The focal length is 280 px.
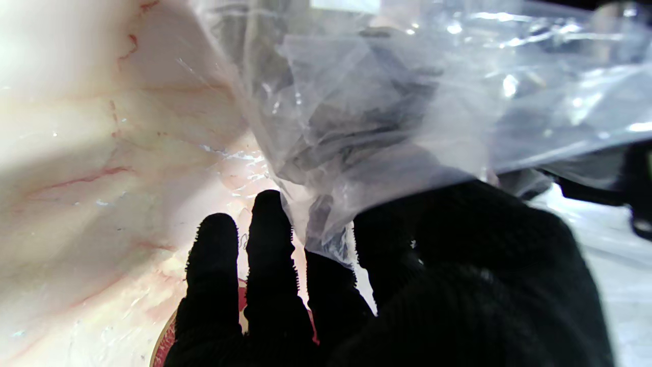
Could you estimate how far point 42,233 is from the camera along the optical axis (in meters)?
0.131

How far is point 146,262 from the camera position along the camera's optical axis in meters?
0.185

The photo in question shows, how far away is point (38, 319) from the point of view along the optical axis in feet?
0.450

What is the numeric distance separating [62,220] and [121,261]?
0.044 m

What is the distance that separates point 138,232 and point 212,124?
0.302 feet

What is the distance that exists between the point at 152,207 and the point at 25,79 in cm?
9.1

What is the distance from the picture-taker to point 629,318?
499mm

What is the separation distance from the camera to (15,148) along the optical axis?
0.116m

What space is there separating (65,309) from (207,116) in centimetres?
14.2

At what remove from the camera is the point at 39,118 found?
12.2 cm

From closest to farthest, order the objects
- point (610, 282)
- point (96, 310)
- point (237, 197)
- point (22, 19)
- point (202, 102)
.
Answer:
point (22, 19)
point (96, 310)
point (202, 102)
point (237, 197)
point (610, 282)

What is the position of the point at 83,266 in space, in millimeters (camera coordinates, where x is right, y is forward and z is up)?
(-136, 151, -47)

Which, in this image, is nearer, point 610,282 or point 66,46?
point 66,46

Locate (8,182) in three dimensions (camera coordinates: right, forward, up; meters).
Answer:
(-0.138, 0.116, -0.001)

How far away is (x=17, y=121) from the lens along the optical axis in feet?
0.379

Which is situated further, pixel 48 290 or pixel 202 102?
pixel 202 102

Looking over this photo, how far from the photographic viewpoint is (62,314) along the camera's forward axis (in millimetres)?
147

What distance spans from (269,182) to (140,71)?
0.170m

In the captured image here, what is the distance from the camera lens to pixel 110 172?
0.153 meters

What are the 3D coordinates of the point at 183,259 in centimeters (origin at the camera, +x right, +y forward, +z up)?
(-11.4, 21.4, -6.1)

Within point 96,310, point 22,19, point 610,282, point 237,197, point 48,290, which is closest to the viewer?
point 22,19

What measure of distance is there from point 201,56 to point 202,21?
2.2 centimetres
